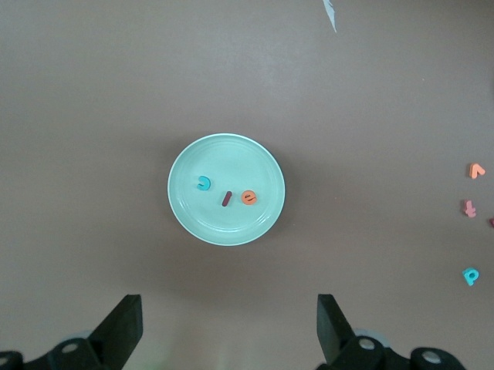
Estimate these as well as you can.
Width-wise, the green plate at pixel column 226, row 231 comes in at 7.8 in.
